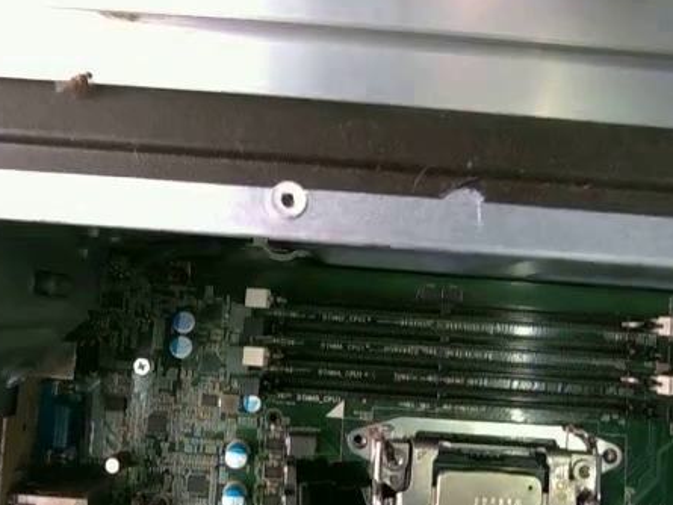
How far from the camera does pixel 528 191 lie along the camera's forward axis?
0.265ft

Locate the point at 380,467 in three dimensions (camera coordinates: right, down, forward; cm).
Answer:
(1.6, 7.8, 21.7)

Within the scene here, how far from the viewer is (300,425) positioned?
22.0cm

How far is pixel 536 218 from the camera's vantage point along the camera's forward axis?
81mm

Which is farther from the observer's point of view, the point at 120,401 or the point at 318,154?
the point at 120,401

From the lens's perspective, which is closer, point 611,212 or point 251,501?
point 611,212

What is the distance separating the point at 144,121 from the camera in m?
0.075

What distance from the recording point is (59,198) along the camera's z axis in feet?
0.246

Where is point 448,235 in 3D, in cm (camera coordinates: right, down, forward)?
(1.4, -0.2, 7.9)

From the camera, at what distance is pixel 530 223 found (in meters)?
0.080

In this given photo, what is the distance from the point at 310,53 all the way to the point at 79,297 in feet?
0.509

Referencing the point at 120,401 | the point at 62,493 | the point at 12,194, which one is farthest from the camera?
the point at 120,401

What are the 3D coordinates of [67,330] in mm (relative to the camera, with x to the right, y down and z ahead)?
(-77, 22, 165)

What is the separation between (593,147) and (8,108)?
0.250ft

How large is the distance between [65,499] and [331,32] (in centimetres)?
21.1

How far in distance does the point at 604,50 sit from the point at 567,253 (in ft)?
0.759

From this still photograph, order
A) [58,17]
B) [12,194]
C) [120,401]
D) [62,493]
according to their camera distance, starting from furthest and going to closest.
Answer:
[58,17] → [120,401] → [62,493] → [12,194]

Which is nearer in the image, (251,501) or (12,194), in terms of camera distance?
(12,194)

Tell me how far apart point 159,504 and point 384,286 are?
11.3 centimetres

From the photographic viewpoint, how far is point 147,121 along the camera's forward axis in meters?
0.075

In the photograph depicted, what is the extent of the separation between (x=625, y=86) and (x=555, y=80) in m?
0.031

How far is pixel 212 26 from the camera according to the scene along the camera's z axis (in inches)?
10.22

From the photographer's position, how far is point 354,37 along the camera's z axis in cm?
26.5
